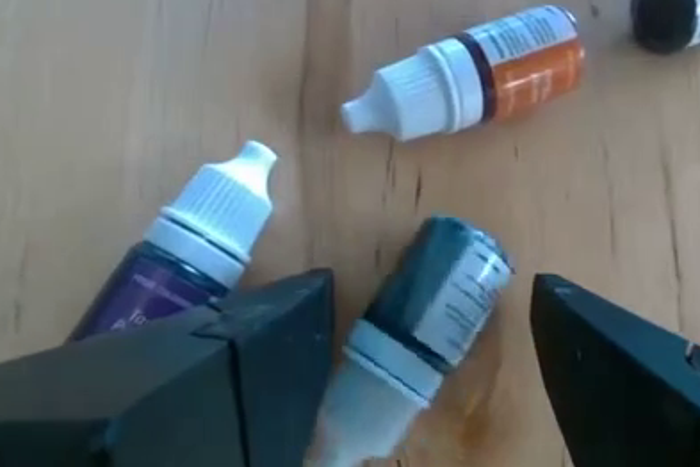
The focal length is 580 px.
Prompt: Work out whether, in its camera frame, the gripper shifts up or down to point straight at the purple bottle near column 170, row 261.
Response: up

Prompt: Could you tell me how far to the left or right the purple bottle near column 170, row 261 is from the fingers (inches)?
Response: 1.7 inches to the left

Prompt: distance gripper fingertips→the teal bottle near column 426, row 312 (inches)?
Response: about 0.7 inches

